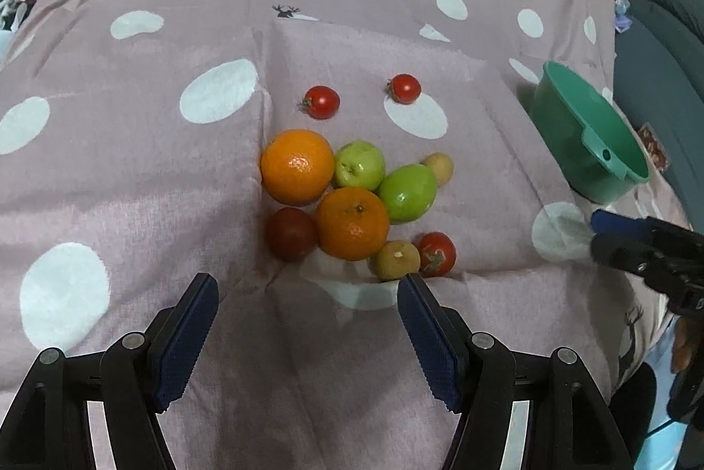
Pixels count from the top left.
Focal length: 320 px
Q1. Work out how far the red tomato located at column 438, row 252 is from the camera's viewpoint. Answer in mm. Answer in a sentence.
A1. The camera sees the red tomato located at column 438, row 252 at a depth of 176 millimetres.

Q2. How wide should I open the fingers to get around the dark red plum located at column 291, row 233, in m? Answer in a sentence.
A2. A grasp on the dark red plum located at column 291, row 233 requires a jaw opening of about 0.030 metres.

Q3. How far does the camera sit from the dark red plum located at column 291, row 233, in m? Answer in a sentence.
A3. The depth of the dark red plum located at column 291, row 233 is 0.168 metres.

